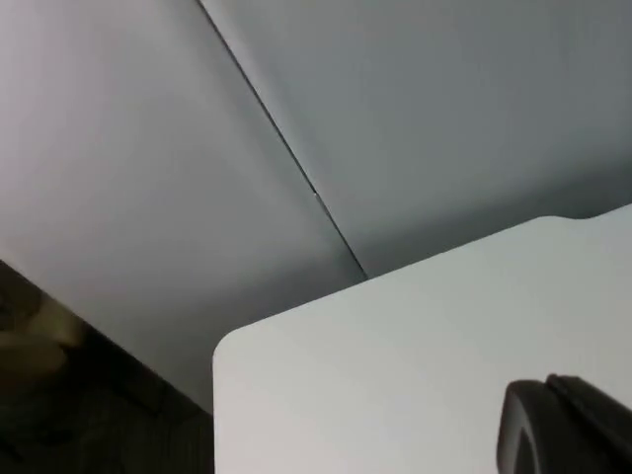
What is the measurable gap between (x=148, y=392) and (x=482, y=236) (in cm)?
162.4

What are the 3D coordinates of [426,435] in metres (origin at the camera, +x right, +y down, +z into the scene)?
(0.116, 0.206, 0.667)

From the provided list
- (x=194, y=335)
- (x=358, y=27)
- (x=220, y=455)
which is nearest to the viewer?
(x=358, y=27)

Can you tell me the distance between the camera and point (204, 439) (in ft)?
6.370

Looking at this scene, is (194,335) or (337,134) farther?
(194,335)

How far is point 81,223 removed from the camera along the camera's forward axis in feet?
2.494

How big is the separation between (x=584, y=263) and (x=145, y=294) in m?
0.587

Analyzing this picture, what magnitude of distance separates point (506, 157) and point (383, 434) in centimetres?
36.1

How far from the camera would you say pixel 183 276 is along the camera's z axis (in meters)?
0.856

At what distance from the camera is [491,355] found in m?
0.690

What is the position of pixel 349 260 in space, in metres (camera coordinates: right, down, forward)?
(0.042, 0.017, 0.857)

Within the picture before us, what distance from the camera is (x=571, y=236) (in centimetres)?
74.1

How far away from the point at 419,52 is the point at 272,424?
46.7 centimetres

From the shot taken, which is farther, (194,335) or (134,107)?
(194,335)

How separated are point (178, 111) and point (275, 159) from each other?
0.405ft

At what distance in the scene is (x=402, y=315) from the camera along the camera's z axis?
770mm

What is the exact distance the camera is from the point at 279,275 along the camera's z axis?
2.853 feet

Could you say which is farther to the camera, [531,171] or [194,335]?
[194,335]

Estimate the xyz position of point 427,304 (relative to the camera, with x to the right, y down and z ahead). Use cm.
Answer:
(13.5, 7.2, 76.5)

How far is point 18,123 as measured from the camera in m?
0.644

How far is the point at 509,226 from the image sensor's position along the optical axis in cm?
84.0

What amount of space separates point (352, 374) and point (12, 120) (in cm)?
47.6

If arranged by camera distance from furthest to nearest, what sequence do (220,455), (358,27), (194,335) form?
1. (194,335)
2. (220,455)
3. (358,27)
